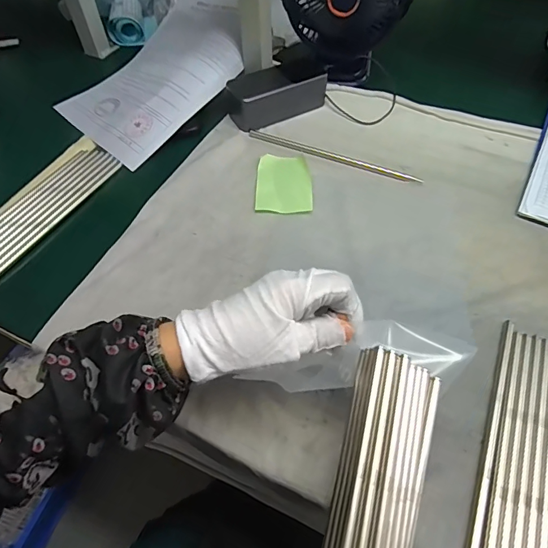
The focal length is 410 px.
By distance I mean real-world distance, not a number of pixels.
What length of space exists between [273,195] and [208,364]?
26.6cm

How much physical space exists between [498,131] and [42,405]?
59.7 centimetres

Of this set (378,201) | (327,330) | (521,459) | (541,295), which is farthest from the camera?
(378,201)

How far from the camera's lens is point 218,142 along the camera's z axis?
1.771 feet

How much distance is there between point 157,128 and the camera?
0.528m

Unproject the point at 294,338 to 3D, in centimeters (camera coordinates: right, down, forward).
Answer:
(1.3, 4.0, 25.5)

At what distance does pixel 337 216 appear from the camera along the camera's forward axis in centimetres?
45.1

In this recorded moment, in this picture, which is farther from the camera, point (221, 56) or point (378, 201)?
point (221, 56)

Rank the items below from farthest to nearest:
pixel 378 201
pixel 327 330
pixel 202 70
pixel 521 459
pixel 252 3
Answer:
pixel 202 70, pixel 252 3, pixel 378 201, pixel 521 459, pixel 327 330

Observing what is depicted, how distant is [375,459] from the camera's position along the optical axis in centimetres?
24.5

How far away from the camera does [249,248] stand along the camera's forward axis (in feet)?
1.420

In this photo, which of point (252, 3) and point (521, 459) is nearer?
point (521, 459)

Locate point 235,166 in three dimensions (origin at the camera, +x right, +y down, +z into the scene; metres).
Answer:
(-0.047, -0.133, 0.509)

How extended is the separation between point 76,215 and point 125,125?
14.5 cm

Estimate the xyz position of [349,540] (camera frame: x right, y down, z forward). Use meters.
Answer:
(0.042, 0.148, 0.229)

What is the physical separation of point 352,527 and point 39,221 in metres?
0.435

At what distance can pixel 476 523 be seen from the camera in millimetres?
286

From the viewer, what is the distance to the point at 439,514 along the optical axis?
29.5 centimetres

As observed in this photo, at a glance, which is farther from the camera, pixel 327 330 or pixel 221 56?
pixel 221 56

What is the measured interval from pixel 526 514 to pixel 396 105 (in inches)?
19.56

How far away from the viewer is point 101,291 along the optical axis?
1.335 ft

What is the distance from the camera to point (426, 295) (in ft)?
1.296
